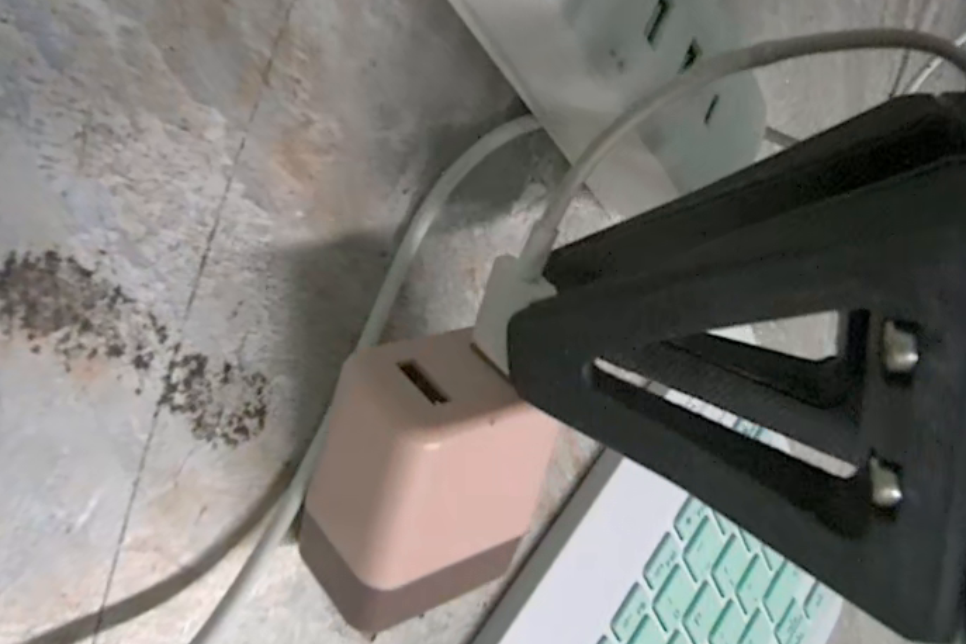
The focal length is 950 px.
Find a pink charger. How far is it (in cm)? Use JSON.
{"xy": [439, 450], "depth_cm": 16.4}
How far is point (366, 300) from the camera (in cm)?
19.0
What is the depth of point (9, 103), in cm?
14.0
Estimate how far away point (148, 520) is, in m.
0.164
